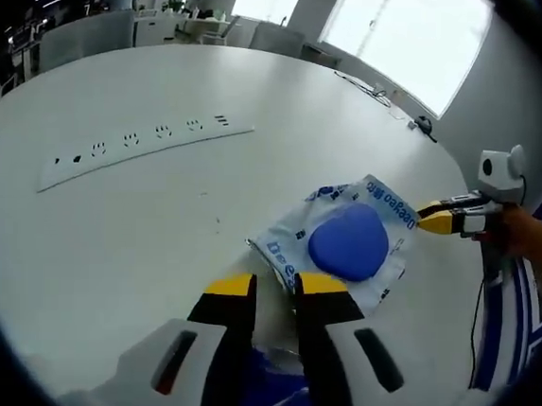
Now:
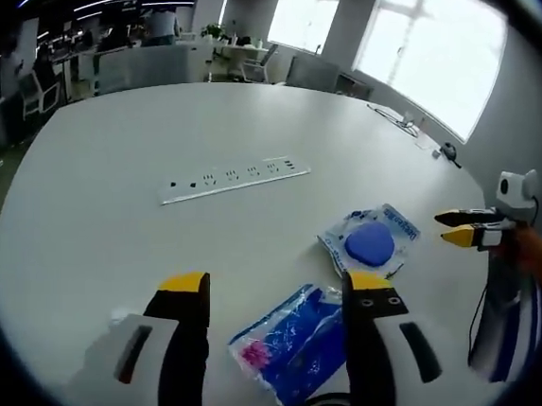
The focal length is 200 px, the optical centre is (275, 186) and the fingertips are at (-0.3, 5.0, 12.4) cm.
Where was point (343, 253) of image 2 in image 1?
[305, 261]
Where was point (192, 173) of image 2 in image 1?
[83, 144]
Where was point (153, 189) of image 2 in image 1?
[34, 171]
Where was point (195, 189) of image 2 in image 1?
[80, 164]
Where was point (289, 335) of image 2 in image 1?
out of view
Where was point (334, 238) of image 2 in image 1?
[287, 237]
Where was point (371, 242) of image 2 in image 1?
[352, 239]
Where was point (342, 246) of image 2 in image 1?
[304, 250]
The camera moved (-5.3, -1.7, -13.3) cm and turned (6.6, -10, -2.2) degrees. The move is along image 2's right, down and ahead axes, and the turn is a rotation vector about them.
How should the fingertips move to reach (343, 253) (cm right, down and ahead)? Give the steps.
Match in image 1: (305, 261)
Lens distortion: small
Corrected for the turn = (305, 261) rotated by (-6.6, 10, 2.2) degrees = (341, 295)
Shift in y = 295 − 253 = 42 px
Pixels from centre = 295 − 186 = 109 px
Depth = (focal length × move down − pixels from centre × move ahead) ÷ shift = (200 × (-1.7) − 109 × (-13.3)) ÷ 42 = (-340 − (-1449.7)) ÷ 42 = 1109.7 ÷ 42 = 26.4 cm
Right of the camera ≈ 9.7 cm
Down from the camera ≈ 9.5 cm
From the fingertips = (right, down, depth) − fingertips = (9.7, 9.5, 26.4) − (-0.3, 5.0, 12.4) = (10.0, 4.5, 14.0) cm
Between the fingers? no
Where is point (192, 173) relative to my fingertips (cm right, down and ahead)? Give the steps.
Match in image 1: (83, 144)
Lens distortion: too large to triangulate
Depth ≈ 32.3 cm
Right of the camera ≈ -14.4 cm
Down from the camera ≈ -2.2 cm
From the fingertips = (right, down, depth) − fingertips = (-14.4, -2.2, 32.3) − (-0.3, 5.0, 12.4) = (-14.1, -7.2, 19.9) cm
Between the fingers? no
